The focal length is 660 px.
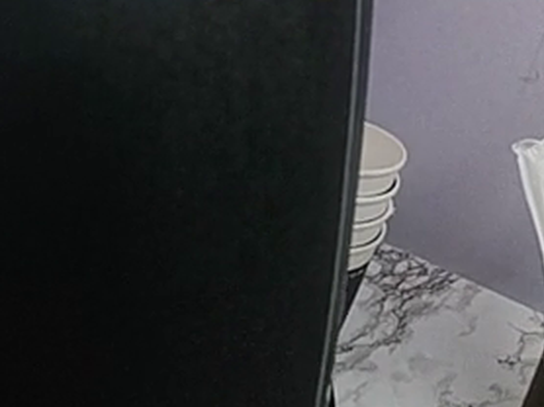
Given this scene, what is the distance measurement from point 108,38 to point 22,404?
0.121ft

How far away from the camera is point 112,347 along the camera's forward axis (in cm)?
6.1

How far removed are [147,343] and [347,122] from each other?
32 mm

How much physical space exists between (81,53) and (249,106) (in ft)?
0.053

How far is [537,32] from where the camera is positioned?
55.7cm

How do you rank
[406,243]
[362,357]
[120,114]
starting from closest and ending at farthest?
[120,114] → [362,357] → [406,243]

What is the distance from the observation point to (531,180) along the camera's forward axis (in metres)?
0.306

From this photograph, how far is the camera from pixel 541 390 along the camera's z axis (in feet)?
1.171

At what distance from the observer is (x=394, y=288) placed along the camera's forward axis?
1.827 feet

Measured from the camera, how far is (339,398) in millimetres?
433

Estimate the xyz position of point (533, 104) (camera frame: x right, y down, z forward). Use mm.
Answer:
(245, -88, 581)

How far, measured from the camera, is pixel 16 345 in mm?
59

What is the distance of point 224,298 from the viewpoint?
0.064 m

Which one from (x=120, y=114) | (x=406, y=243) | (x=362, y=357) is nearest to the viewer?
(x=120, y=114)

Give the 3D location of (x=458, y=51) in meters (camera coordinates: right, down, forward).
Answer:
(0.180, -0.140, 0.602)

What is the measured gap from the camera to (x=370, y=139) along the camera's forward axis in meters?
0.403

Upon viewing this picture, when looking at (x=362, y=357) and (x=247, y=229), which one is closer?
(x=247, y=229)

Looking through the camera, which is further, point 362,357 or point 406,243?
point 406,243

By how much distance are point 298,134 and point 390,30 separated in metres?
0.600

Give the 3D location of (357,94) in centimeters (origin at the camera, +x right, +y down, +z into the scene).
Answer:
(1.0, -1.2, 7.3)

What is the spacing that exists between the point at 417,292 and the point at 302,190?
1.675 ft

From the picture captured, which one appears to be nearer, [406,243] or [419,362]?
[419,362]

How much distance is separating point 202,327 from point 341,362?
16.42 inches
